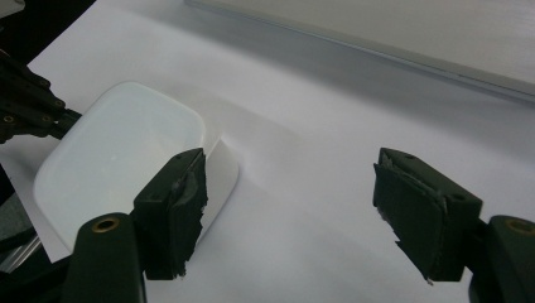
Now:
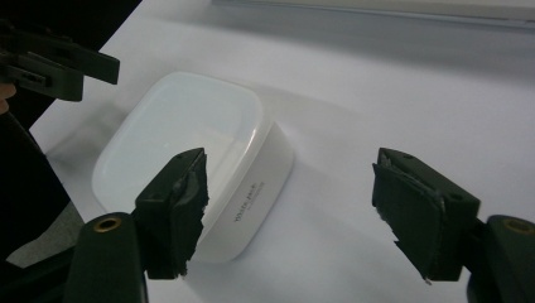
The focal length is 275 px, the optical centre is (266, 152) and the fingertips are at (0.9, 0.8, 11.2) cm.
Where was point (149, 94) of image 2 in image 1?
[99, 104]
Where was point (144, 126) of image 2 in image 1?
[91, 138]
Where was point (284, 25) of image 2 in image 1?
[250, 38]
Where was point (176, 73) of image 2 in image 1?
[127, 84]
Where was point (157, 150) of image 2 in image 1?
[105, 162]
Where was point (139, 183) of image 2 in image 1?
[84, 192]
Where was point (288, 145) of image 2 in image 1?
[232, 159]
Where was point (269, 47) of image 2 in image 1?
[232, 58]
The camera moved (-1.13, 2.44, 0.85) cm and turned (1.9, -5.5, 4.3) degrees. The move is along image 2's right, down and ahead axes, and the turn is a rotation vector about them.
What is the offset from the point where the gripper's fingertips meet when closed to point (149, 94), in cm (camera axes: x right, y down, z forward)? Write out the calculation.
In image 1: (99, 104)
Lens distortion: small
With the camera's turn undone = (99, 104) rotated by (-1.9, 5.5, -4.3) degrees = (131, 127)
Disparity in y = 127 - 94 = 33 px
Pixels from centre = 127 - 152 = -25 px
Depth = (focal length * move down - pixels from centre * move ahead) / disparity = (275 * 2.44 - (-25) * 0.85) / 33 = (671 - (-21.25)) / 33 = 692.25 / 33 = 21.0 cm
Right of the camera = (x - centre x) * depth / focal length = (149 - 266) * 21.0 / 275 = -8.9 cm
Down from the camera = (y - centre y) * depth / focal length = (94 - 152) * 21.0 / 275 = -4.4 cm
Offset = (right, down, depth) - fingertips = (-8.9, -4.4, 21.0) - (0.9, 0.8, 11.2) = (-9.8, -5.2, 9.8) cm
Between the fingers? no
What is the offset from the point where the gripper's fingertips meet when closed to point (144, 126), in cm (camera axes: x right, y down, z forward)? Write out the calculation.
In image 1: (91, 138)
Lens distortion: small
With the camera's turn undone = (91, 138) rotated by (-1.9, 5.5, -4.3) degrees = (126, 159)
Disparity in y = 159 - 126 = 33 px
Pixels from centre = 159 - 152 = 7 px
Depth = (focal length * move down - pixels from centre * move ahead) / disparity = (275 * 2.44 - 7 * 0.85) / 33 = (671 - 5.95) / 33 = 665.05 / 33 = 20.2 cm
Right of the camera = (x - centre x) * depth / focal length = (144 - 266) * 20.2 / 275 = -9.0 cm
Down from the camera = (y - centre y) * depth / focal length = (126 - 152) * 20.2 / 275 = -1.9 cm
Offset = (right, down, depth) - fingertips = (-9.0, -1.9, 20.2) - (0.9, 0.8, 11.2) = (-9.9, -2.7, 9.0) cm
Between the fingers? no
